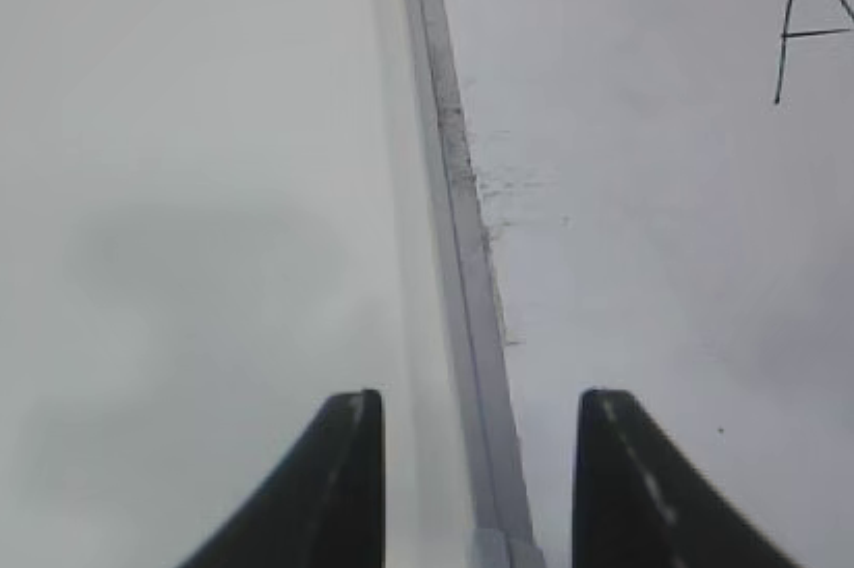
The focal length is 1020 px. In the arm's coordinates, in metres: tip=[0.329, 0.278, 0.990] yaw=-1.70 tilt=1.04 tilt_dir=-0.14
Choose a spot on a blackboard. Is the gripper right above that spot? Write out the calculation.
Blackboard: at (492, 556)
Going straight down, the gripper lands: below the picture
Gap right in the picture ≈ 0.012 m
Gap up in the picture ≈ 0.059 m
Picture right, in the arm's axes = (cos(yaw), sin(yaw)) = (cos(-1.70), sin(-1.70)) = (-0.129, -0.992)
Picture up, in the arm's axes = (-sin(yaw), cos(yaw)) = (0.992, -0.129)
Move = gap right × picture right + gap up × picture up = 0.012 × (-0.129, -0.992) + 0.059 × (0.992, -0.129) = (0.057, -0.020) m
Target = tip + move = (0.329, 0.278) + (0.057, -0.020) = (0.386, 0.258) m
Distance to move = √(0.057² + (-0.020)²) = 0.060 m
Lined up (within 0.02 m)? 0.060 ≥ 0.02, so no
